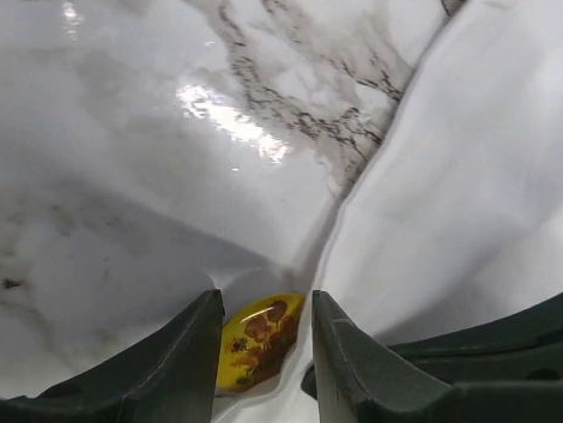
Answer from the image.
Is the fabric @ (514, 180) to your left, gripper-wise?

no

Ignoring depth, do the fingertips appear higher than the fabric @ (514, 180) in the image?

No.

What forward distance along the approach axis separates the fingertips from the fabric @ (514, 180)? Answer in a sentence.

The forward distance from the fingertips along the approach axis to the fabric @ (514, 180) is 2.8 in.

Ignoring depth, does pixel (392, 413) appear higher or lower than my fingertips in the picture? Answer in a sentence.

In the picture, pixel (392, 413) appears lower than the fingertips.

